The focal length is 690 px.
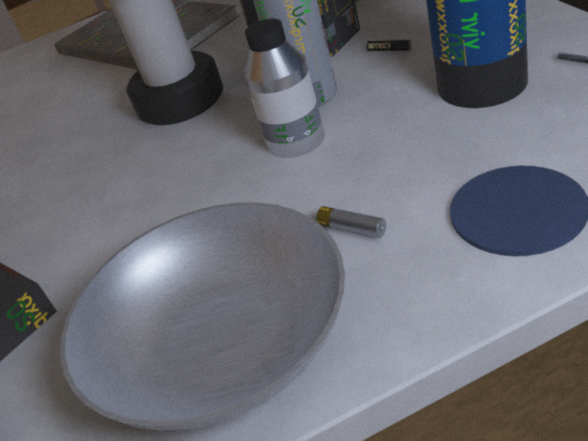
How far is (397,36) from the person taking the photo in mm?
703

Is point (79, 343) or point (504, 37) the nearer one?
point (79, 343)

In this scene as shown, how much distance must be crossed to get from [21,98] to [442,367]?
0.636 meters

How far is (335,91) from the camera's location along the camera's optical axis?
25.08 inches

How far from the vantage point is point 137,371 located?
428mm

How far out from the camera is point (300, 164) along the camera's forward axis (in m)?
0.571

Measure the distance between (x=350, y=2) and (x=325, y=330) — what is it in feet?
1.459

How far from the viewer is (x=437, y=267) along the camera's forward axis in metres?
0.444

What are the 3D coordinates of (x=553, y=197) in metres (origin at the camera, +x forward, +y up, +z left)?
(0.461, 0.016, -0.175)

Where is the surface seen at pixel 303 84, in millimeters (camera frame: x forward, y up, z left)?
(548, 109, -7)

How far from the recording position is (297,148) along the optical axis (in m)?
0.575

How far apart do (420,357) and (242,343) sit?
0.111 meters

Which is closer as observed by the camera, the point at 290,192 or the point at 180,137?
the point at 290,192

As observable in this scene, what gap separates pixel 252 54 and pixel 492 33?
0.611ft

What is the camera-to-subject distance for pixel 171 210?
56.6 centimetres

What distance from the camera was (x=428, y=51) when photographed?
26.09 inches

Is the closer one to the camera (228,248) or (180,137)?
(228,248)
